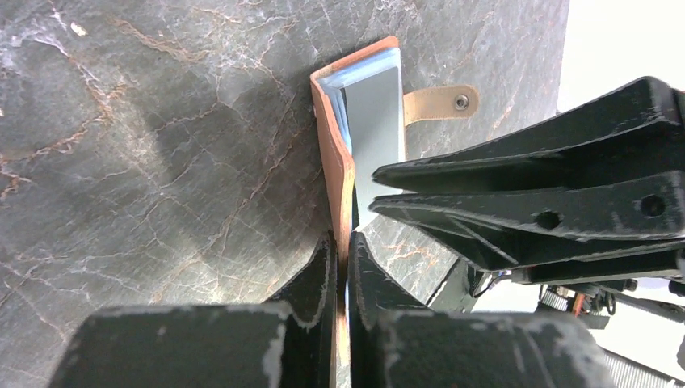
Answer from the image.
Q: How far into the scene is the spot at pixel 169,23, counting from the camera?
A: 11.9 centimetres
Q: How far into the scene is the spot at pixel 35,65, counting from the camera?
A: 9.7 centimetres
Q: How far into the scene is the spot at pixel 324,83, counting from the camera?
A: 17.1 centimetres
